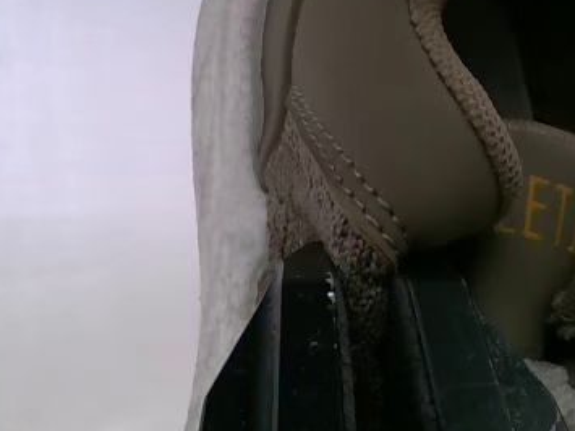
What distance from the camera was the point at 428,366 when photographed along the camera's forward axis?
0.068 meters

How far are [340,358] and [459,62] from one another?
0.042 metres

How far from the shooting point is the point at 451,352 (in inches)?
2.75

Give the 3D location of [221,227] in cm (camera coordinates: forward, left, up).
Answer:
(11.5, 1.2, -0.2)

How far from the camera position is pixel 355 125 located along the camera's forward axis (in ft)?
0.284

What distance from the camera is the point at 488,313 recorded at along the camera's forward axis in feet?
0.302

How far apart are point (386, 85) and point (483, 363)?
1.50 inches

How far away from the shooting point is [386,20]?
8.8 cm

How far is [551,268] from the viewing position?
0.093m

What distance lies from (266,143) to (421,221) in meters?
0.032

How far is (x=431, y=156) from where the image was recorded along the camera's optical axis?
8.1 cm

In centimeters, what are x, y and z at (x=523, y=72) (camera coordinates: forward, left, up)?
(12.6, -4.7, 2.9)

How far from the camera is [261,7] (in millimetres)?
114

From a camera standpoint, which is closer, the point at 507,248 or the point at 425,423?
the point at 425,423

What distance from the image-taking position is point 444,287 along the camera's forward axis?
79mm

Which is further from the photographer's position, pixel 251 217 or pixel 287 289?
pixel 251 217

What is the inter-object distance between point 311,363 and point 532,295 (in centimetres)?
4.1

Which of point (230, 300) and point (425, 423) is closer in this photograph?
point (425, 423)

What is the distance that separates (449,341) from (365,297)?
0.049ft

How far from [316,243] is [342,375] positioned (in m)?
0.025

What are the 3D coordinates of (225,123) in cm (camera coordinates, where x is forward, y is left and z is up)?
(11.8, 1.1, 1.7)
